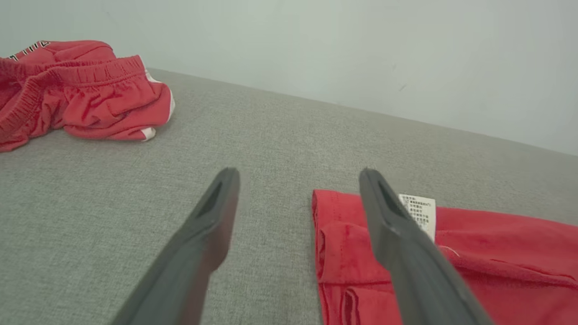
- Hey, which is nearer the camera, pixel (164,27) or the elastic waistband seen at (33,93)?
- the elastic waistband seen at (33,93)
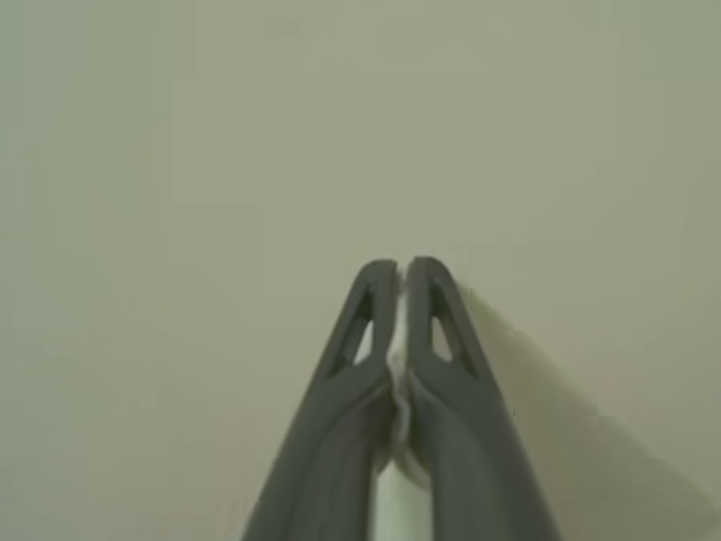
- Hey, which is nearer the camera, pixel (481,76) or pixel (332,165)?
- pixel (481,76)
